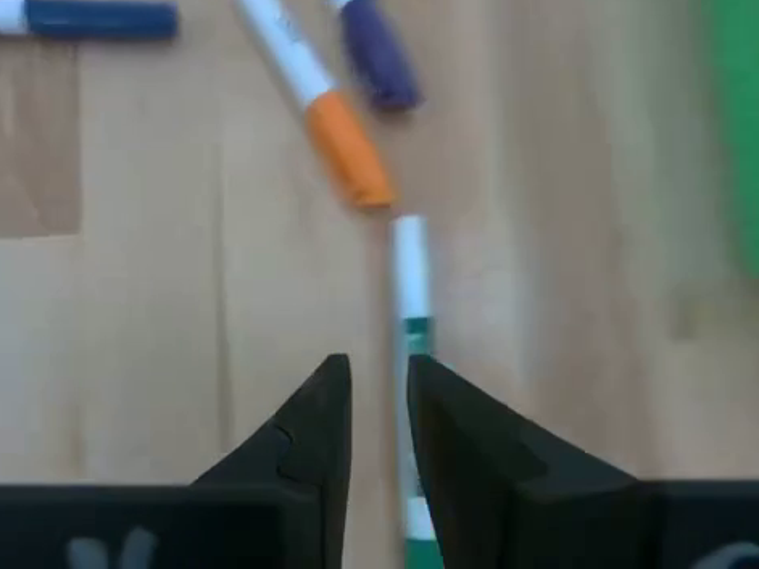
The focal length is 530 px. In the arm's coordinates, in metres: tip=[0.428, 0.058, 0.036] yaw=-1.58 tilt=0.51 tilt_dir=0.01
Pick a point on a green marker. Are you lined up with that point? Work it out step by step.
Green marker: at (414, 340)
Going straight down, the gripper lands at: (364, 367)
Offset right in the image ≈ 0.014 m
Offset up in the image ≈ 0.007 m
Image right, in the arm's axes = (cos(yaw), sin(yaw)) = (cos(-1.58), sin(-1.58)) = (-0.009, -1.000)
Image up, in the arm's axes = (-sin(yaw), cos(yaw)) = (1.000, -0.009)
Move = offset right × image right + offset up × image up = 0.014 × (-0.009, -1.000) + 0.007 × (1.000, -0.009) = (0.007, -0.014) m
Target = tip + move = (0.428, 0.058) + (0.007, -0.014) = (0.435, 0.044) m
Length of the move = √(0.007² + (-0.014)²) = 0.016 m
Lined up (within 0.02 m)? 0.016 < 0.02, so yes
